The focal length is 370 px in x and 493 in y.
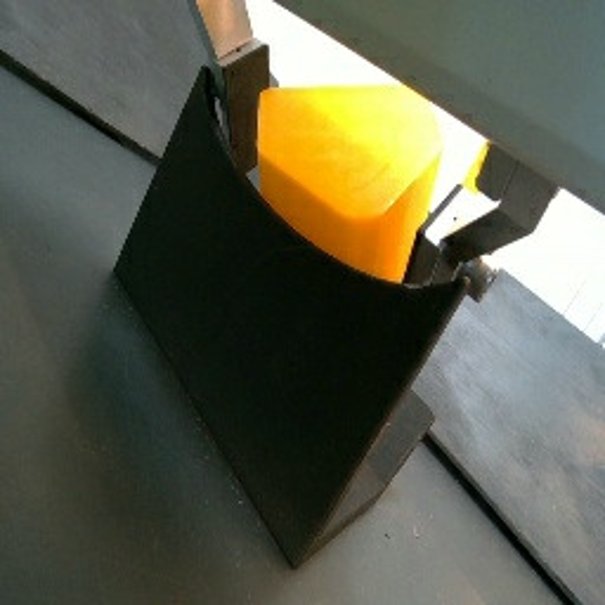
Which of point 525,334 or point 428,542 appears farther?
point 525,334

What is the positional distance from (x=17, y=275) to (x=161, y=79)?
32.9 cm

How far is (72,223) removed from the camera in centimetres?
16.5

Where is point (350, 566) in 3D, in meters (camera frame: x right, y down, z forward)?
(0.018, 0.065, 0.122)

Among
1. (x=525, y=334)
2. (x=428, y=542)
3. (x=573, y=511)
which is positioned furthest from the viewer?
(x=525, y=334)

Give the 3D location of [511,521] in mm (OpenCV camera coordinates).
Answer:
(157, 118, 267)

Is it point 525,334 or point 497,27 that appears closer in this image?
point 497,27

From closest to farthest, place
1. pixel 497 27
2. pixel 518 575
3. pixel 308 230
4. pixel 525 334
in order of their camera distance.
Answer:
pixel 497 27 → pixel 308 230 → pixel 518 575 → pixel 525 334

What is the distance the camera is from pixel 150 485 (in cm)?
9.1

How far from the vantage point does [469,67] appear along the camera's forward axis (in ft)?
0.210

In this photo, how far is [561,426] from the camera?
0.310 metres

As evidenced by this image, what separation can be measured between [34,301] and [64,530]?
63mm

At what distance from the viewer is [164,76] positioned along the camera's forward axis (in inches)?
15.44

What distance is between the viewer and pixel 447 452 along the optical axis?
29.3 cm

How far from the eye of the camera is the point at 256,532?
4.10 inches

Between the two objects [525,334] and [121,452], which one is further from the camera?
[525,334]

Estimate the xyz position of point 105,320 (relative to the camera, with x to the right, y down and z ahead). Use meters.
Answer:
(-0.067, 0.004, 0.129)

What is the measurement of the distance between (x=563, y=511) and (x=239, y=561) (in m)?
0.287

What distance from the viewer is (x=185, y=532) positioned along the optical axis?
0.088 m

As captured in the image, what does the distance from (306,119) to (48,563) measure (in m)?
0.116

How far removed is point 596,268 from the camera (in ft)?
1.436

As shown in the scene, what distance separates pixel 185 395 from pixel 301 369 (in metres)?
0.045

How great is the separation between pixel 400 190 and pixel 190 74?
39.1cm
